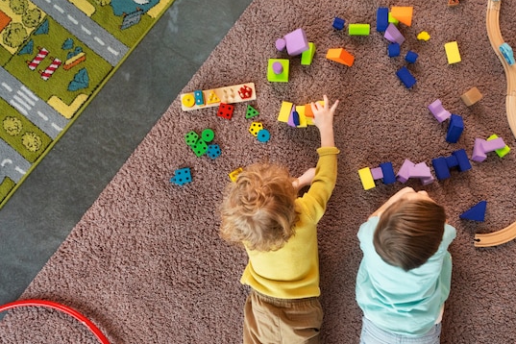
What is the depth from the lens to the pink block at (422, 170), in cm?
111.1
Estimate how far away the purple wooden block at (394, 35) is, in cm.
113.4
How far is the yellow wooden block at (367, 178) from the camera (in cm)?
112.7
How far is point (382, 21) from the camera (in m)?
1.144
